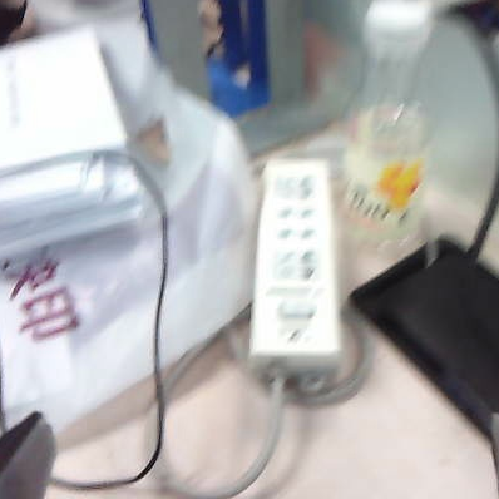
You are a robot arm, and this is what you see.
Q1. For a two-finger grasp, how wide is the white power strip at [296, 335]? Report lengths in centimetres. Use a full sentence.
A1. Width-wise, the white power strip at [296, 335] comes in at 5.5 cm.

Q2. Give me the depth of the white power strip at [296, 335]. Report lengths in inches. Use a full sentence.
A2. In this image, the depth of the white power strip at [296, 335] is roughly 13.9 in.

